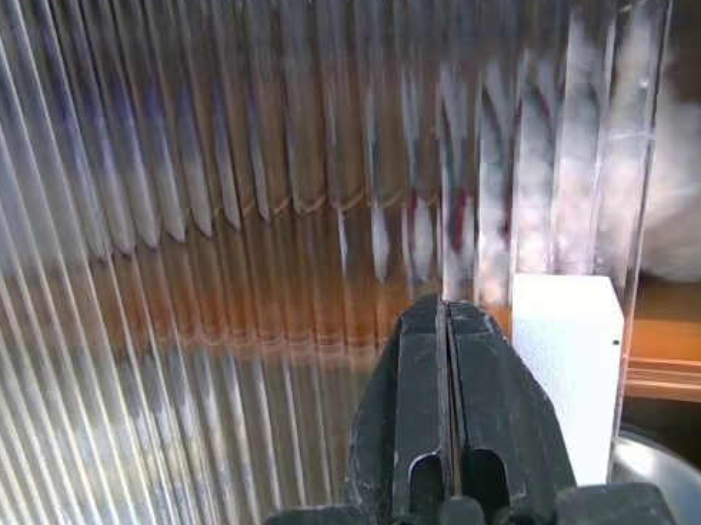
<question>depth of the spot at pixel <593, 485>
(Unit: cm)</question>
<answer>Roughly 6 cm from the viewpoint.</answer>
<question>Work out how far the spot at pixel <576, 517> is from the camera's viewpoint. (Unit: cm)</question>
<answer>6 cm, roughly.</answer>
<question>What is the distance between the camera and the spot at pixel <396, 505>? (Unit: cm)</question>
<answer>Its depth is about 7 cm.</answer>
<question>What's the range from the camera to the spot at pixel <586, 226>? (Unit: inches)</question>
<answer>Roughly 5 in.</answer>
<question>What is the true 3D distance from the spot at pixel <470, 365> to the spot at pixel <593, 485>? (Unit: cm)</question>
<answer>That's roughly 3 cm.</answer>
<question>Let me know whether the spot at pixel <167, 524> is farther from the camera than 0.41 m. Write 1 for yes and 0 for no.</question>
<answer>0</answer>
